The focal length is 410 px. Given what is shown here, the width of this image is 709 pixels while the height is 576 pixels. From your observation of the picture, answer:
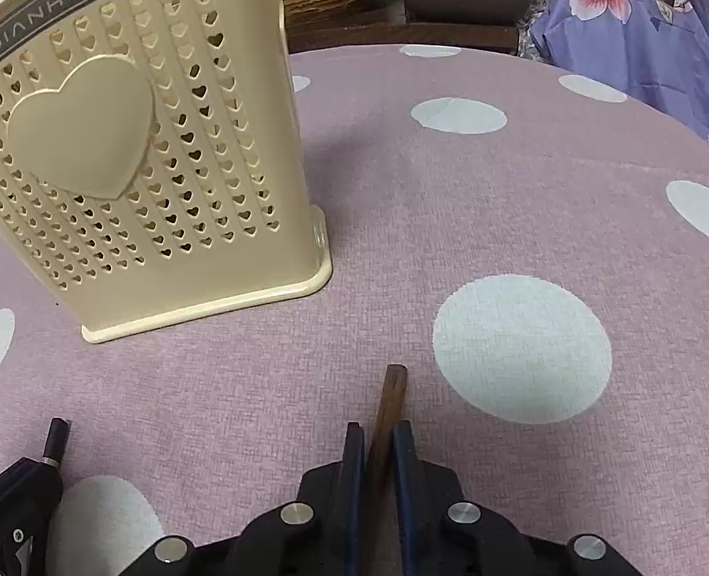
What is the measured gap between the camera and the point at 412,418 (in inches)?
5.12

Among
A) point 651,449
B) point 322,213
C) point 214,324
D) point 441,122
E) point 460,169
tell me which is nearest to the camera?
point 651,449

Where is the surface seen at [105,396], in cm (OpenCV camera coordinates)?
(-11.1, 4.4, 15.2)

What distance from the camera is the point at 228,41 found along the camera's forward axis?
0.309 ft

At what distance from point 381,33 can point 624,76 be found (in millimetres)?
384

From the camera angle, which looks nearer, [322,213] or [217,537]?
[217,537]

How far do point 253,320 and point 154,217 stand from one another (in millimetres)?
60

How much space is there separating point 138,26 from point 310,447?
0.460 ft

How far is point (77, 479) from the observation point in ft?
0.411

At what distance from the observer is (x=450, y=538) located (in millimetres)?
68

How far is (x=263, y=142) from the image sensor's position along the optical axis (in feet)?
0.401

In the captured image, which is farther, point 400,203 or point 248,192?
point 400,203

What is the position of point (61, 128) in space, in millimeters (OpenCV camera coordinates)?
(-92, -53, 97)

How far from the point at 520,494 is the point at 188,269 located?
0.146m

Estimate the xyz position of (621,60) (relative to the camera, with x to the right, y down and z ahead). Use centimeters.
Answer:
(39.8, -36.6, 45.7)

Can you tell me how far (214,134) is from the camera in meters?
0.116

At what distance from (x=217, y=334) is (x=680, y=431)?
0.619 feet

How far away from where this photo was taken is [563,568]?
2.17 inches

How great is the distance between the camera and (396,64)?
0.379 meters

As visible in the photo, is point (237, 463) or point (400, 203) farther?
point (400, 203)

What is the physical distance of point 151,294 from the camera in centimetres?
16.2

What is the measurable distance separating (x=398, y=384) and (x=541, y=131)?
0.723 ft

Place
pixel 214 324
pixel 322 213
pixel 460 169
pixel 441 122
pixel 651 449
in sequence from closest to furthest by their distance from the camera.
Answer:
pixel 651 449
pixel 214 324
pixel 322 213
pixel 460 169
pixel 441 122
